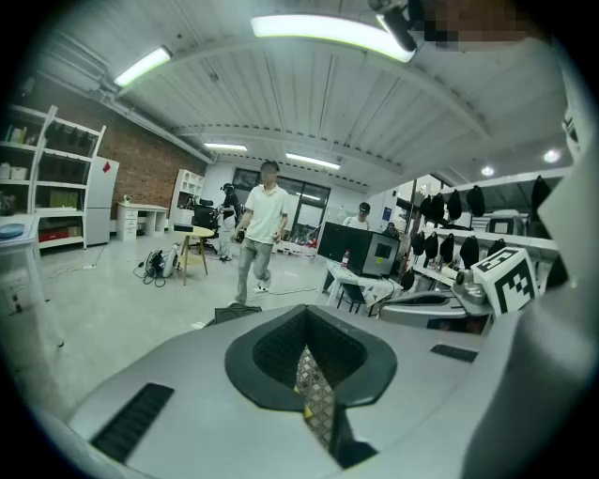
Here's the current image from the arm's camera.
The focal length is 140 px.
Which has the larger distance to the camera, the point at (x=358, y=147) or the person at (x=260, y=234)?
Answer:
the point at (x=358, y=147)
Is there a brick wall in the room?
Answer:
Yes, there is a reddish-brown brick wall on the left side of the room.
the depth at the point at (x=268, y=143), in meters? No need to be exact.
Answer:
3.1 meters
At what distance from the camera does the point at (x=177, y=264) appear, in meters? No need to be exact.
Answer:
1.8 meters
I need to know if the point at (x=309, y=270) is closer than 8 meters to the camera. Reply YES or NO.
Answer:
YES
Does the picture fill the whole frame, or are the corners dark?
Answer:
The corners are dark, because the wide-angle view is roughly circular.
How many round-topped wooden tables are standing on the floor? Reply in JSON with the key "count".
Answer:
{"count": 1}
